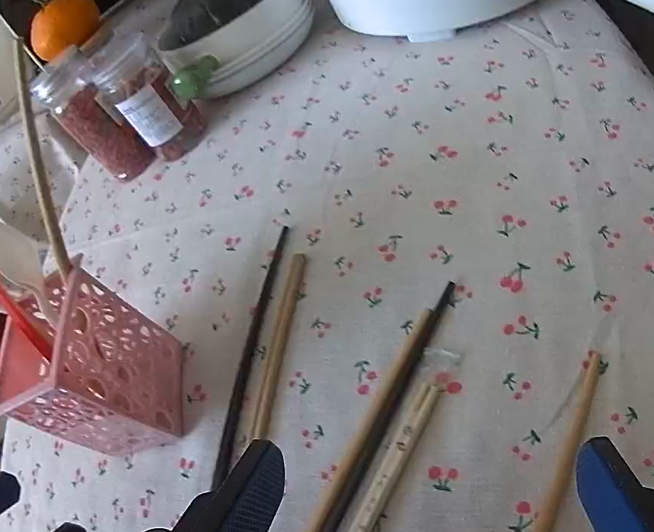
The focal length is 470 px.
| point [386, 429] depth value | 212 mm |
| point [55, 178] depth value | 628 mm |
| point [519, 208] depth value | 247 mm |
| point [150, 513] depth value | 245 mm |
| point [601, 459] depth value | 85 mm |
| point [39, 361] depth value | 250 mm |
